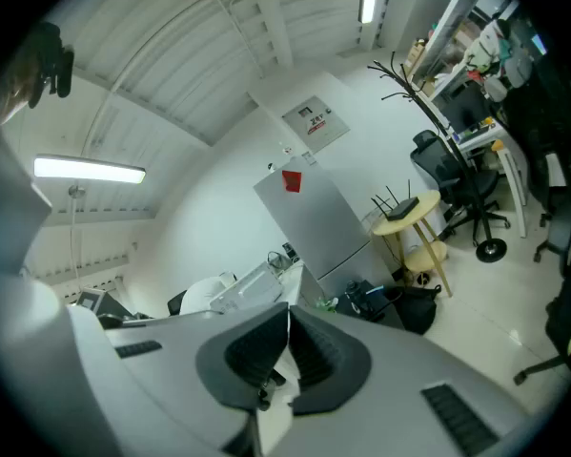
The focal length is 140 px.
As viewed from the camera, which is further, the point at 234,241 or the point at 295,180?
the point at 234,241

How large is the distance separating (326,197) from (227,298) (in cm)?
94.6

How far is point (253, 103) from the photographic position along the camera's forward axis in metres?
1.726

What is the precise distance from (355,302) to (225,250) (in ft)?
5.479

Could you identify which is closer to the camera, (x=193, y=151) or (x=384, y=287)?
(x=384, y=287)

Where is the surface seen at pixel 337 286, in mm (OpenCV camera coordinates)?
(402, 449, 1028)

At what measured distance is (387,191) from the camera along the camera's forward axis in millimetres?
1239

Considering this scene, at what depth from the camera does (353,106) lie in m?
1.224

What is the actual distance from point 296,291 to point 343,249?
0.463 m

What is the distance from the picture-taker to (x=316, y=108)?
1.304 m

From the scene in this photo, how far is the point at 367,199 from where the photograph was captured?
129.3 cm

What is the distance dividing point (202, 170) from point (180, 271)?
5.510 feet

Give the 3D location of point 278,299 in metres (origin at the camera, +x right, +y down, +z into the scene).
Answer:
(-0.046, 0.469, 0.903)

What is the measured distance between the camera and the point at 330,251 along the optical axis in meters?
1.023

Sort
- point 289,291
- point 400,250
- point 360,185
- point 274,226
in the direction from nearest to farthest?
point 289,291, point 400,250, point 360,185, point 274,226

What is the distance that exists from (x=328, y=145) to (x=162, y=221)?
284.5 cm

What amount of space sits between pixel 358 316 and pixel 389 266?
890 millimetres

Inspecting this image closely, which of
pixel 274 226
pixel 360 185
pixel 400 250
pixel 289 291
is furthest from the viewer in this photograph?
pixel 274 226

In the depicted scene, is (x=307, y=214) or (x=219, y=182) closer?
(x=307, y=214)

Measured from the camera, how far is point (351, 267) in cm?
102.0

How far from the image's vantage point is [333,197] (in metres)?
1.019

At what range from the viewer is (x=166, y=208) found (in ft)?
6.873

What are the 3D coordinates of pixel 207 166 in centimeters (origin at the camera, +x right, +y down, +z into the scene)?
(-113.1, -89.4, 185.5)
